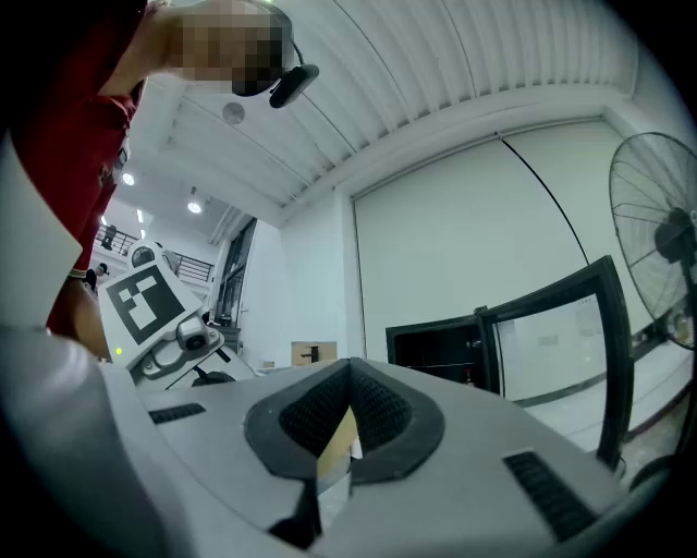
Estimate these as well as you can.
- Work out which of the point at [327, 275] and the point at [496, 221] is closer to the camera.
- The point at [496, 221]
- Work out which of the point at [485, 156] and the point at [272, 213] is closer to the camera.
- The point at [485, 156]
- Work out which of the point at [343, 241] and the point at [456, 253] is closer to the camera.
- The point at [456, 253]
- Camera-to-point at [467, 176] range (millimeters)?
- 1184 millimetres
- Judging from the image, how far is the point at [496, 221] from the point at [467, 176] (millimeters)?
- 547 millimetres
